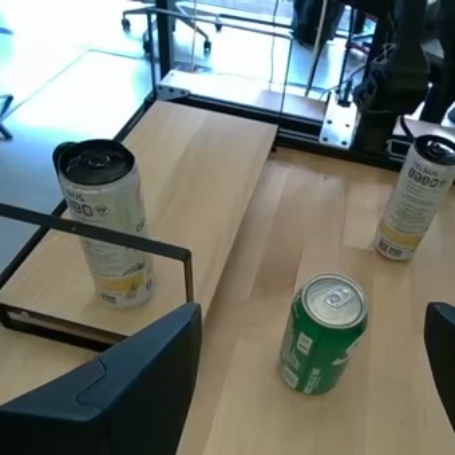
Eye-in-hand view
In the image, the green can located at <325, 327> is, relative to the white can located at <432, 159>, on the left.
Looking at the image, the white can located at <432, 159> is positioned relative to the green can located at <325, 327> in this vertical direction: up.
